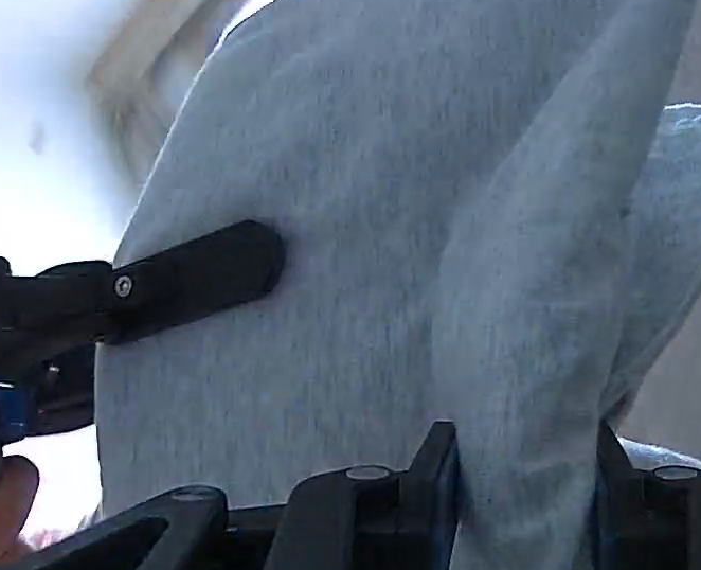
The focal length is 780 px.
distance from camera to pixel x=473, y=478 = 4.7 inches
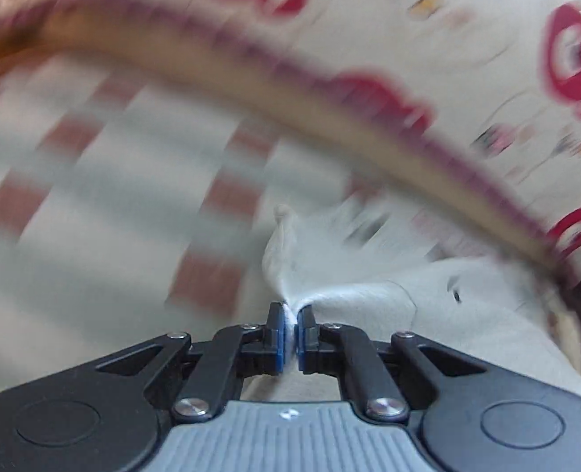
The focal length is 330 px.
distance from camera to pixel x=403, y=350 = 3.4 inches
